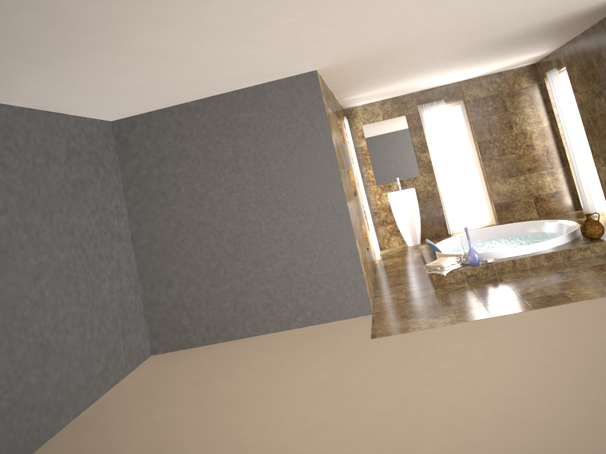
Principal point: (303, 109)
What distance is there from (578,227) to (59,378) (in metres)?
5.47

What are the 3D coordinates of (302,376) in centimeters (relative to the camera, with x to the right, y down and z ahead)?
(-1, 199, 380)

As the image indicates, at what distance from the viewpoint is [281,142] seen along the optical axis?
5.31m

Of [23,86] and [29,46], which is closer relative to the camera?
[29,46]

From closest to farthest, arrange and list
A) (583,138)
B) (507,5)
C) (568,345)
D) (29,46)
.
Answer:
(29,46) → (568,345) → (507,5) → (583,138)

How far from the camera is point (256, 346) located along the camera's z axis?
15.8 ft

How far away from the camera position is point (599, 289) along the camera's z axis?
4259 millimetres

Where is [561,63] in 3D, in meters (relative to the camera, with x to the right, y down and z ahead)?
(3.83, -0.68, 7.58)

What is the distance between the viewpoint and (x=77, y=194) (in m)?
4.69

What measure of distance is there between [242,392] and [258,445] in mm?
865

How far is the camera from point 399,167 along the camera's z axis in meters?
8.83

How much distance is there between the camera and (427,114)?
885cm

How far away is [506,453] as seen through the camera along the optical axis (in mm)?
2331

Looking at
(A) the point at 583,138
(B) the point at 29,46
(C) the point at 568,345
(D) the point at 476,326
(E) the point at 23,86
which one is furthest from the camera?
(A) the point at 583,138

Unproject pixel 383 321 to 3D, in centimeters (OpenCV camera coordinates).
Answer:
(74, 195, 470)

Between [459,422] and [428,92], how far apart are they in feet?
21.8

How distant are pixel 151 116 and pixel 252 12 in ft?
9.09

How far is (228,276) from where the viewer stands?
525 cm

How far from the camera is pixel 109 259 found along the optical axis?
195 inches

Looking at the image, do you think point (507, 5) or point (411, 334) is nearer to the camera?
point (411, 334)

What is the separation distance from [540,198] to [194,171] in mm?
5953

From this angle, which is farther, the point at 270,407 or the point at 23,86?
the point at 23,86

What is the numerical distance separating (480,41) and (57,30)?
4483mm
